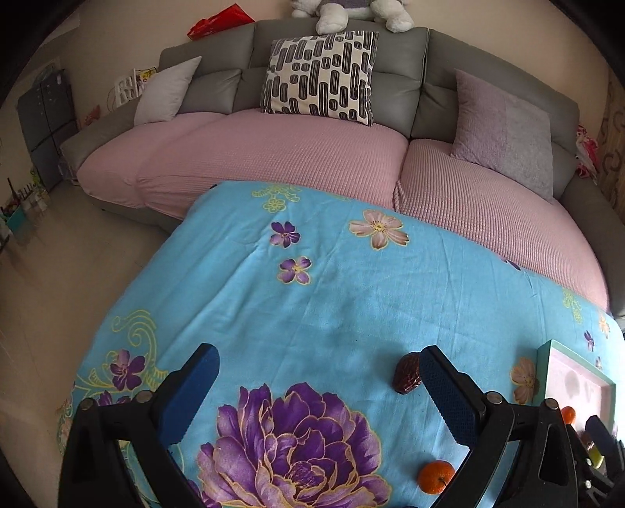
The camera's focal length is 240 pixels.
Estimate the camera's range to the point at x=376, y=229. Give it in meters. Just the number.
0.335
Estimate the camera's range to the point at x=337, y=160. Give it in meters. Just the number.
0.481
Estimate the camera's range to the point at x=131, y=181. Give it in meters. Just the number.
0.585
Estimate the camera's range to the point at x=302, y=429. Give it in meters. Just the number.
0.182
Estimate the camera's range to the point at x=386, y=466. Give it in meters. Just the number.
0.160
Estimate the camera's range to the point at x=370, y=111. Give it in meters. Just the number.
0.630
